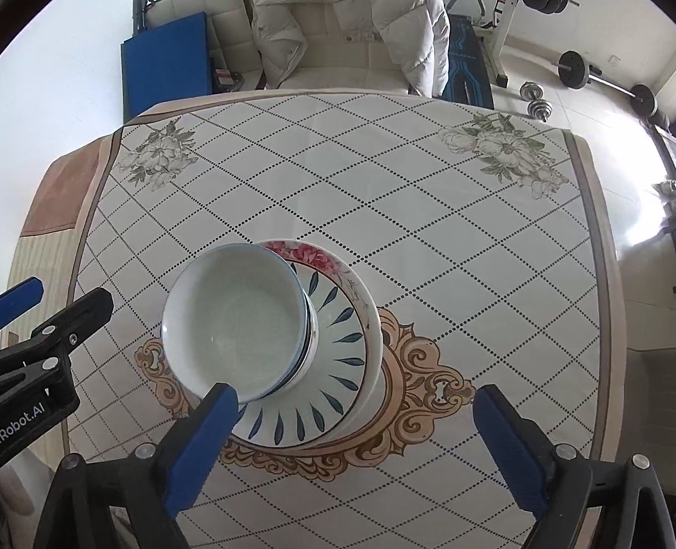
- depth of the blue-leaf plate @ x=337, y=362
- 0.267 m
- depth of the bowl @ x=236, y=315
- 0.217 m
- depth of the floral plate @ x=302, y=253
- 0.282 m
- depth of the table @ x=431, y=223
- 0.321 m
